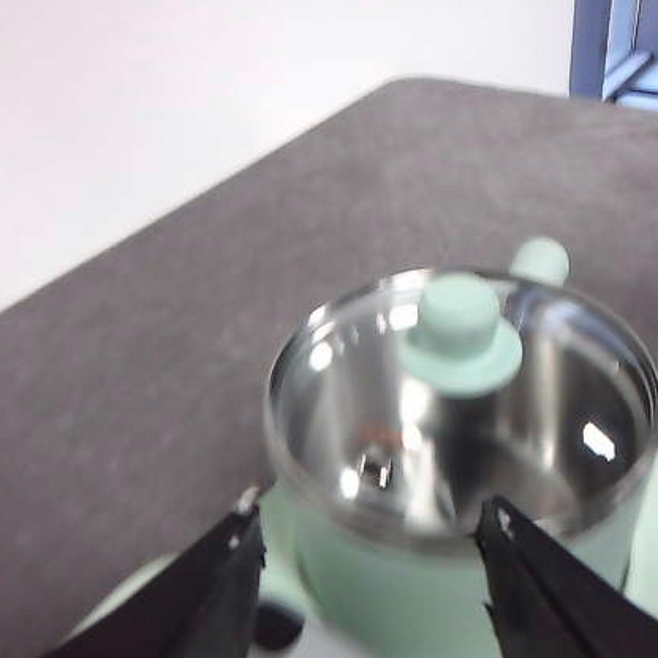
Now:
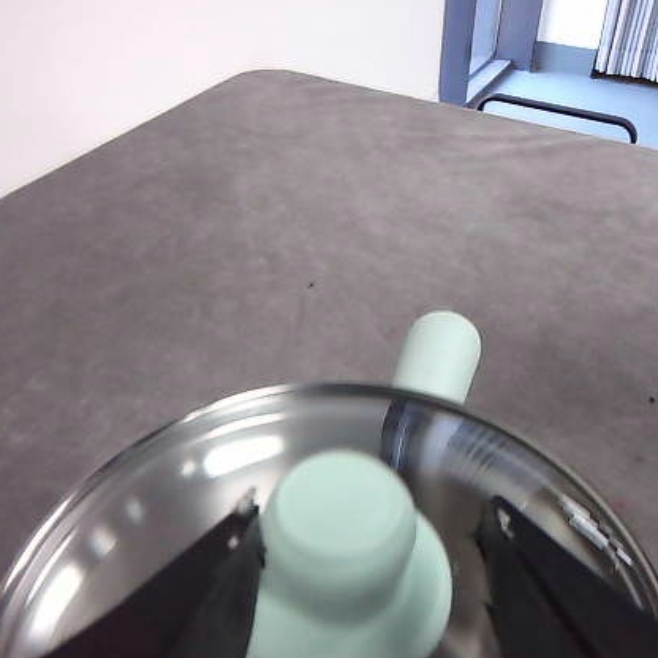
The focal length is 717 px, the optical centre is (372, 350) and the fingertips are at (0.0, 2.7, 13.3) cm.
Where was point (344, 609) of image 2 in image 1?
[456, 348]
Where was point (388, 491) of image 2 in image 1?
[484, 292]
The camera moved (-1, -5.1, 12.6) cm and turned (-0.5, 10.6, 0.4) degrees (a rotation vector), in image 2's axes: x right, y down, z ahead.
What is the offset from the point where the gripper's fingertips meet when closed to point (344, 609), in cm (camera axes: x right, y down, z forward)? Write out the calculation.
Match in image 1: (456, 348)
Lens distortion: small
Corrected for the turn = (456, 348) rotated by (0.5, -10.6, -0.4) degrees = (323, 342)
Shift in y = 342 - 609 = -267 px
Pixels from centre = 342 - 350 = -8 px
Depth = (focal length * move down - pixels from centre * move ahead) / shift = (717 * (-5.1) - (-8) * 12.6) / (-267) = (-3656.7 - (-100.8)) / (-267) = -3555.9 / (-267) = 13.3 cm
Right of the camera = (x - centre x) * depth / focal length = (344 - 372) * 13.3 / 717 = -0.5 cm
Down from the camera = (y - centre y) * depth / focal length = (609 - 350) * 13.3 / 717 = 4.8 cm
Offset = (right, down, depth) - fingertips = (-0.5, 4.8, 13.3) - (0.0, 2.7, 13.3) = (-0.5, 2.1, 0.0) cm
Between the fingers? no
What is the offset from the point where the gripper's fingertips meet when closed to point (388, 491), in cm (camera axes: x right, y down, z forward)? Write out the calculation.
Match in image 1: (484, 292)
Lens distortion: small
Corrected for the turn = (484, 292) rotated by (0.5, -10.6, -0.4) degrees = (350, 286)
Shift in y = 286 - 491 = -205 px
Pixels from centre = 286 - 350 = -64 px
Depth = (focal length * move down - pixels from centre * move ahead) / shift = (717 * (-5.1) - (-64) * 12.6) / (-205) = (-3656.7 - (-806.4)) / (-205) = -2850.3 / (-205) = 13.9 cm
Right of the camera = (x - centre x) * depth / focal length = (388 - 372) * 13.9 / 717 = 0.3 cm
Down from the camera = (y - centre y) * depth / focal length = (491 - 350) * 13.9 / 717 = 2.7 cm
Offset = (right, down, depth) - fingertips = (0.3, 2.7, 13.9) - (0.0, 2.7, 13.3) = (0.3, 0.0, 0.6) cm
Between the fingers? maybe
